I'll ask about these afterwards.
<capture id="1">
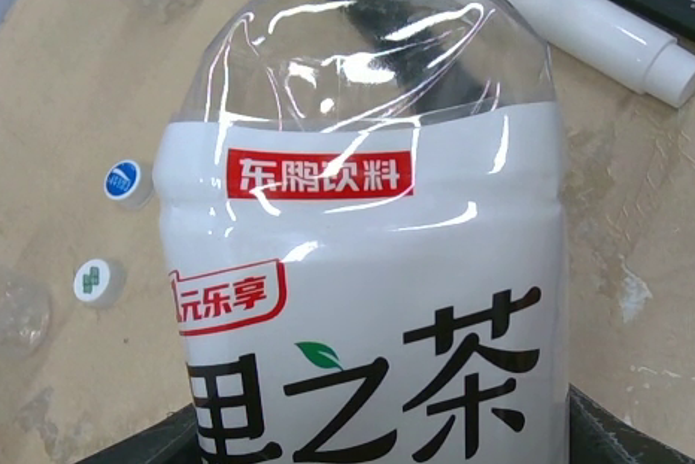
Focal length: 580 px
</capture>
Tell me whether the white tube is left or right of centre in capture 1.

Right.

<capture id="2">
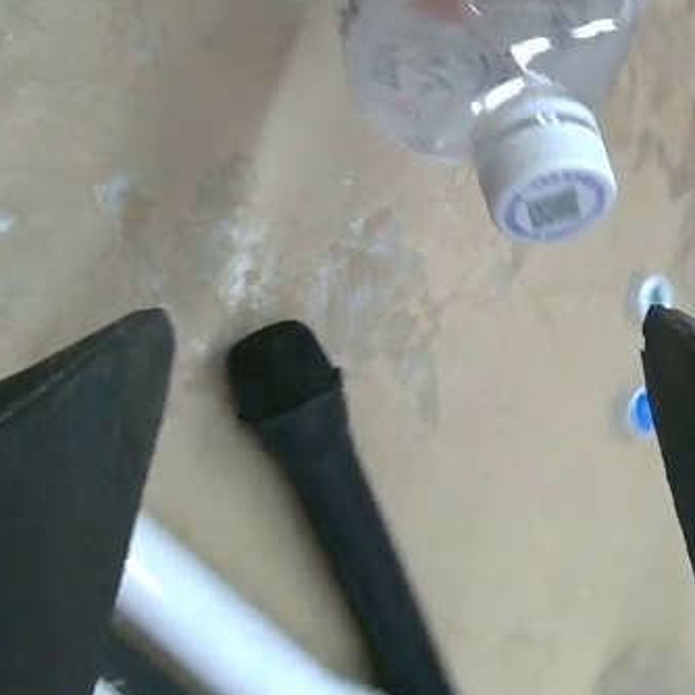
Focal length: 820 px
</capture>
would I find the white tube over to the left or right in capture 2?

Left.

